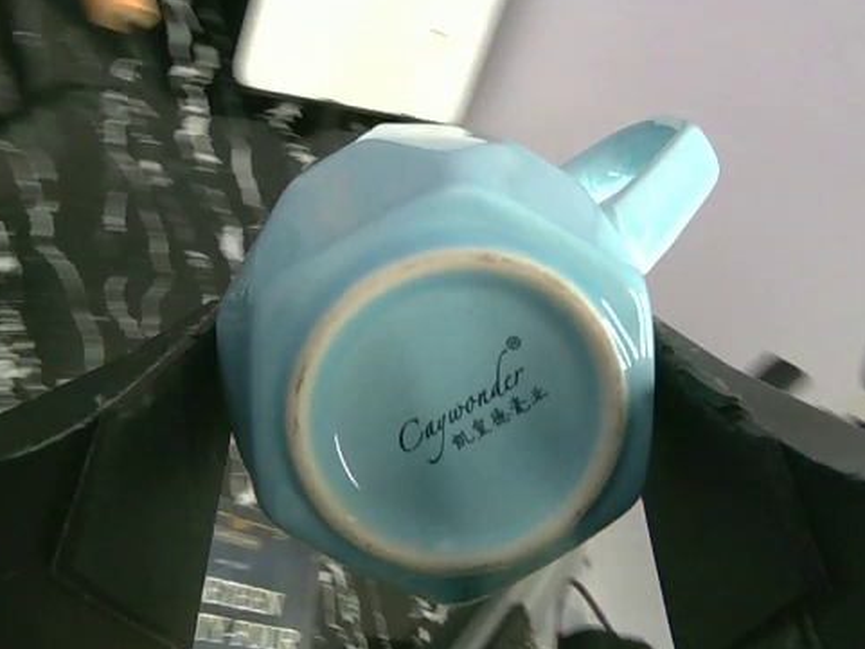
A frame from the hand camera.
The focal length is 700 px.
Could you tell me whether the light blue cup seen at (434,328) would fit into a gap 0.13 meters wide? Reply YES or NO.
YES

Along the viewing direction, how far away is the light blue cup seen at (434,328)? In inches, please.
Somewhere near 3.8 inches.

